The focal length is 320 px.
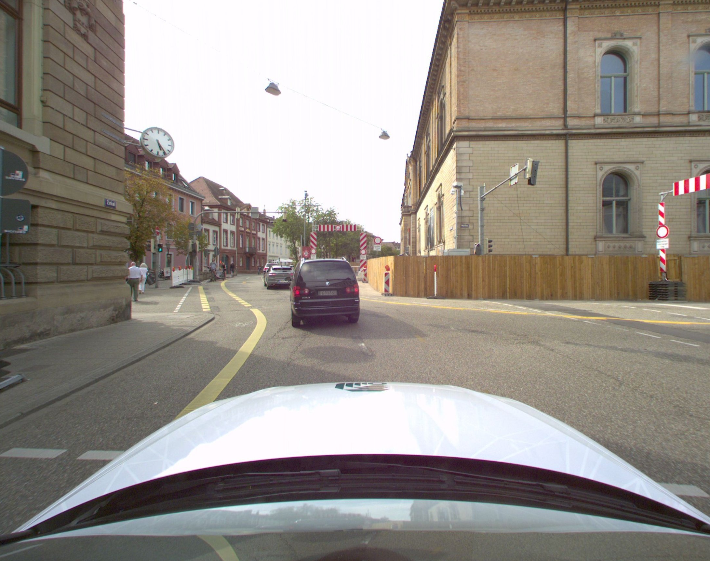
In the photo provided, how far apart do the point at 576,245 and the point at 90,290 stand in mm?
23072

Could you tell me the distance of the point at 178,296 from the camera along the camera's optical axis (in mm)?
15860

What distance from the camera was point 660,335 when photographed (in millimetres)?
7118

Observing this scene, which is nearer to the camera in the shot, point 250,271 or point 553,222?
point 553,222

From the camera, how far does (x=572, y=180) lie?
18.9 m

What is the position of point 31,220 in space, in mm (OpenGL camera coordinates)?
(-4326, 804, -4209)

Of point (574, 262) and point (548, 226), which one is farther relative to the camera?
point (548, 226)

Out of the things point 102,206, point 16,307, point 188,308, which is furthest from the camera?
point 188,308

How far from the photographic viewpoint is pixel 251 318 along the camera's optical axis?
9.79 m

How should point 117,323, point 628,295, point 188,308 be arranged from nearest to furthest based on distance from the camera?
point 117,323 < point 188,308 < point 628,295

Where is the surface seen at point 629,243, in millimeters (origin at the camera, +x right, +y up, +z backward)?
(16585, 2223, -18850)

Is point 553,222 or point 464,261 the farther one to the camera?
point 553,222

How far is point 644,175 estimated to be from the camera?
1863 cm

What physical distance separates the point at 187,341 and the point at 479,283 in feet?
38.8

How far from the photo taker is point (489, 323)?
827 cm

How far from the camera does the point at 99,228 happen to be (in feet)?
26.0

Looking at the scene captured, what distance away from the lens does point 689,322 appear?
8.88m

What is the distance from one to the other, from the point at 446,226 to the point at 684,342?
56.4ft

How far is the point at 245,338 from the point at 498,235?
56.3 feet

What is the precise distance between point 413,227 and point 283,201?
22.0 meters

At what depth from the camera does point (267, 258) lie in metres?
69.9

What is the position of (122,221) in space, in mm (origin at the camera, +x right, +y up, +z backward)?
(-6506, 1649, -8766)

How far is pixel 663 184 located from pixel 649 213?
190 cm
